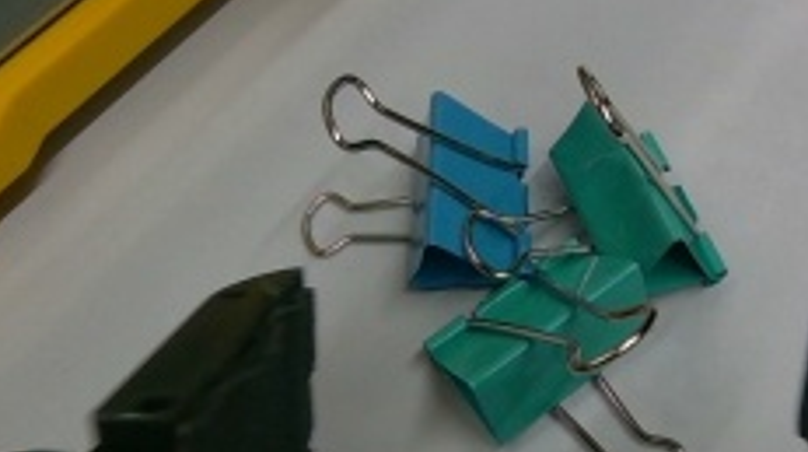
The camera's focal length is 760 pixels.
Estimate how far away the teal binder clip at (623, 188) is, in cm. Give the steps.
Actual span ≈ 2.0 cm
Edges: (579, 213), (665, 165)
Span in the image = √((665 - 579)² + (213 - 165)²) = 98 px
Depth = focal length · actual span / span in the image = 760 · 2.0 / 98 = 15.5 cm
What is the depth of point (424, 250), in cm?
16.1
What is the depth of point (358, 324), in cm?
17.4
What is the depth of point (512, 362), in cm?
14.8
